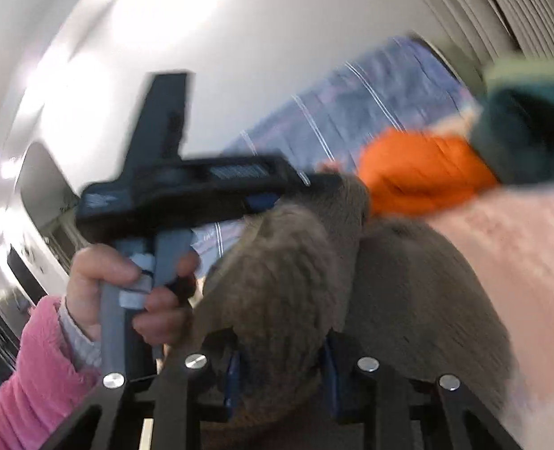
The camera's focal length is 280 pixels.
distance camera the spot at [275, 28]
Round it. 117 cm
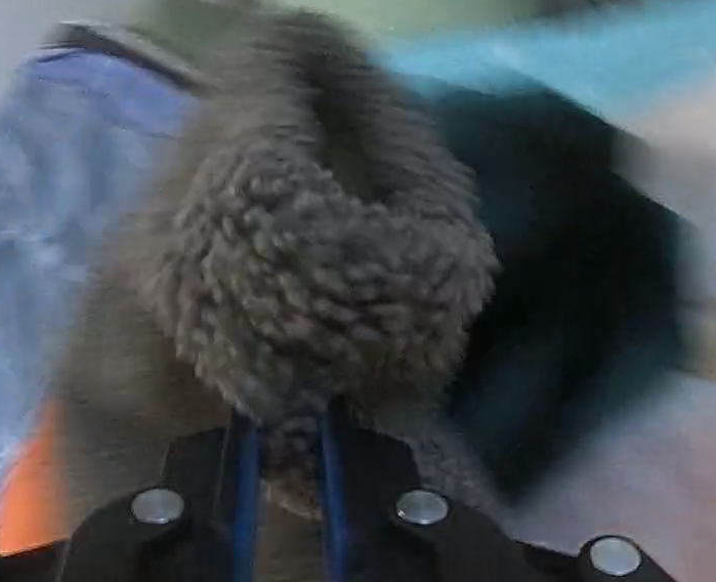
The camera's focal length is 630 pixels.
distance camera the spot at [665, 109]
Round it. 30 cm
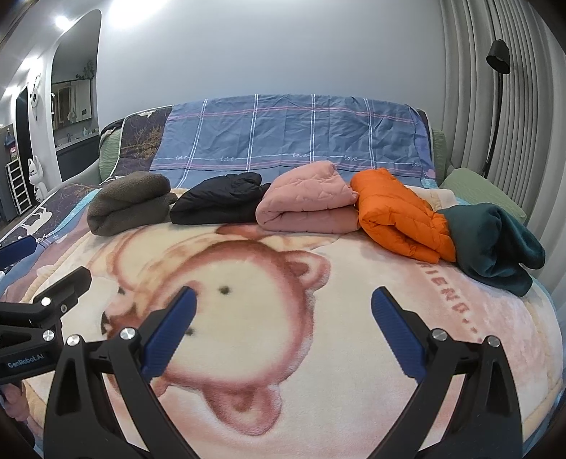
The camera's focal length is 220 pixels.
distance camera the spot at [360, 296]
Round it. 31 cm
